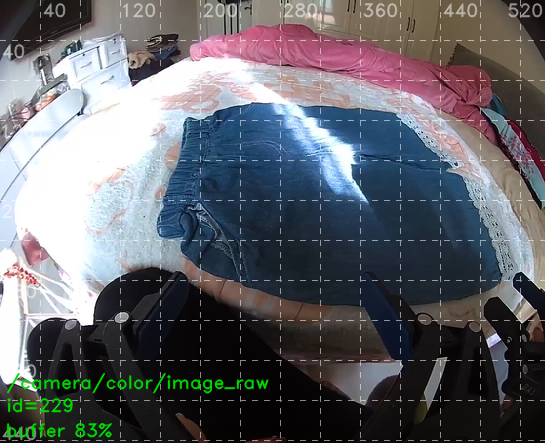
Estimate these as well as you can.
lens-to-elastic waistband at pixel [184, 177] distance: 21.1 centimeters
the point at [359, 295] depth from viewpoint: 16.4 centimeters
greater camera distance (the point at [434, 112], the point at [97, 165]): the point at [434, 112]
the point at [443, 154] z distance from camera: 31.8 centimeters
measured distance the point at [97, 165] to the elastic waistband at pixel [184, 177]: 21.1 centimeters
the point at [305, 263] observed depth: 17.5 centimeters
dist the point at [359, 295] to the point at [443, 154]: 38.1 centimeters
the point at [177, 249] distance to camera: 19.3 centimeters
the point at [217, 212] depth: 17.9 centimeters
